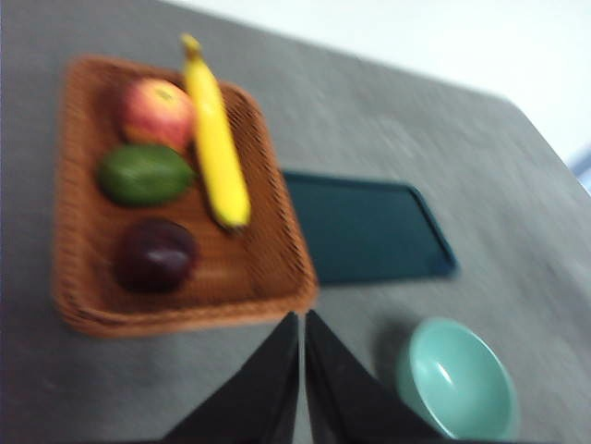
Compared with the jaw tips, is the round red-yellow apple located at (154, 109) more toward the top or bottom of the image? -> top
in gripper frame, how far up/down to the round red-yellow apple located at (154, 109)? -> up: 0.033 metres
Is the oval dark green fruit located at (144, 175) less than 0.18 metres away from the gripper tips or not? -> no
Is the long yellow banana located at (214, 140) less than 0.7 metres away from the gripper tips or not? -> yes
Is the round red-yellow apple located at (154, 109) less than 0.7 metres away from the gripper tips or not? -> yes
